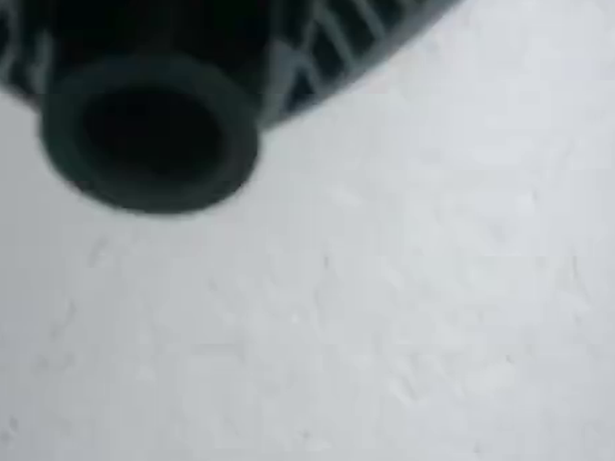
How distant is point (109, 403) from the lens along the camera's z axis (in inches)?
10.93

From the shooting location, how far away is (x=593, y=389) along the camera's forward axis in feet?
0.769

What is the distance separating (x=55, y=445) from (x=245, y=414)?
3.58 inches

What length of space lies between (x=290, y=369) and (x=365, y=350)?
3.3 centimetres

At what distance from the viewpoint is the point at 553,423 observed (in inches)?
9.25

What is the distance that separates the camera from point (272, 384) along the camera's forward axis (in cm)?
26.3

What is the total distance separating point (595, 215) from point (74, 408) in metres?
0.237

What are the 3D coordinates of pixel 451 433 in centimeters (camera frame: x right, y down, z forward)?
(5.5, 7.8, 24.2)

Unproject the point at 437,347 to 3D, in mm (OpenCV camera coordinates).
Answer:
(52, 47, 250)

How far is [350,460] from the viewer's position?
24.9 cm

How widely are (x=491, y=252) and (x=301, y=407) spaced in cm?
10.1

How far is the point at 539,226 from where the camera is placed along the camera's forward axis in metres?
0.250

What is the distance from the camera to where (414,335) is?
0.831ft

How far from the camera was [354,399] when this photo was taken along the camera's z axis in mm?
254
